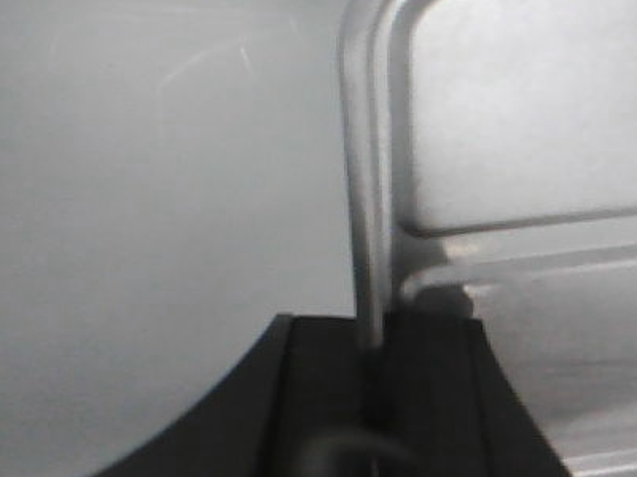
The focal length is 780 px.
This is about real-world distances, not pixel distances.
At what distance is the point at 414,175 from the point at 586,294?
3.3cm

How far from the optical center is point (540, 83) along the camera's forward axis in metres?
0.116

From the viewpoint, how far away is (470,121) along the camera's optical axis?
117mm

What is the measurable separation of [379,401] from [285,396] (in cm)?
1.2

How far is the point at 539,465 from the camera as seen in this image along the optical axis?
0.082 m

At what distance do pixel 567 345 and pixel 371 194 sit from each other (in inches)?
1.66

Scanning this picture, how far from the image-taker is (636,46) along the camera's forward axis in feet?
0.373

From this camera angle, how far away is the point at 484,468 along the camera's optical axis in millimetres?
82

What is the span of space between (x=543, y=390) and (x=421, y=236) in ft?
0.123

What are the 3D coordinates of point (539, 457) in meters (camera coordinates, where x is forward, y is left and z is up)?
(0.084, -0.024, -0.023)

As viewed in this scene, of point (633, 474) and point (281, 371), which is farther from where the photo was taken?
point (633, 474)

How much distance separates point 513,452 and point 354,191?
4.5 centimetres

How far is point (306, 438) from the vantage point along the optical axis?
0.304ft

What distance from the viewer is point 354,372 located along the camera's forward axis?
10.5 centimetres

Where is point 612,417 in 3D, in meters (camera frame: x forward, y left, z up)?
(0.137, -0.051, -0.031)

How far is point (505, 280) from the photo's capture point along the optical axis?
0.122 metres

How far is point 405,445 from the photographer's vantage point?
0.282 ft

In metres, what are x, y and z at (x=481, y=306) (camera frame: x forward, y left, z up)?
(0.123, -0.026, -0.011)

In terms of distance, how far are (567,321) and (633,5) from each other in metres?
0.050
